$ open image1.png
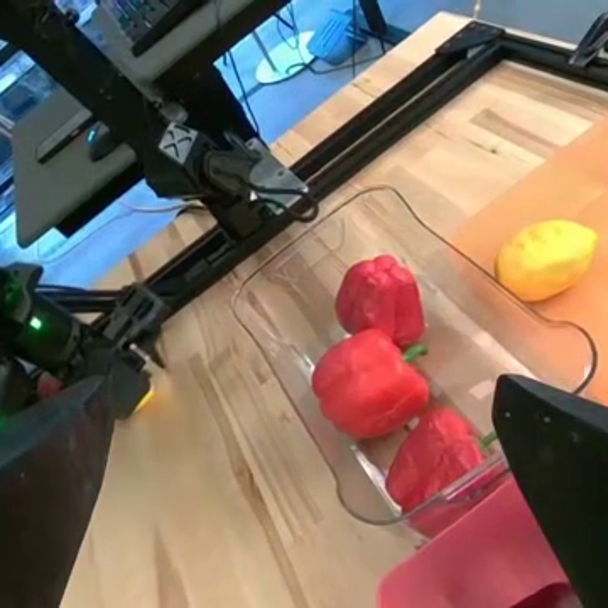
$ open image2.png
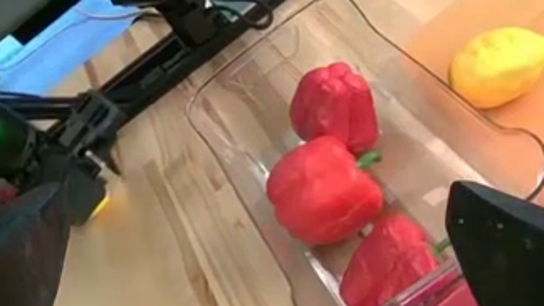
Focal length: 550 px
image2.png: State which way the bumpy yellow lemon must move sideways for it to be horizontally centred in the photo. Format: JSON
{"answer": "left"}
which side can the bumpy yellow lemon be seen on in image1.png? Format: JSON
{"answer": "right"}
